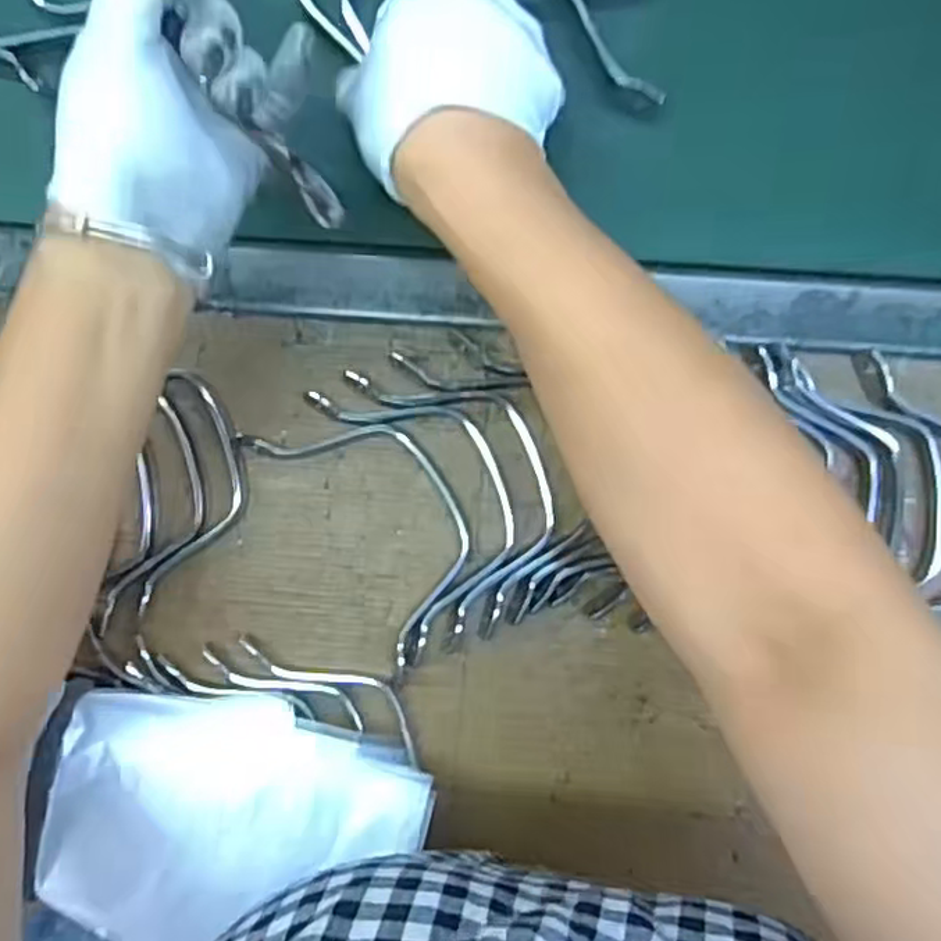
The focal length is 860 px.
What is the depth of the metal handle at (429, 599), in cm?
42.5
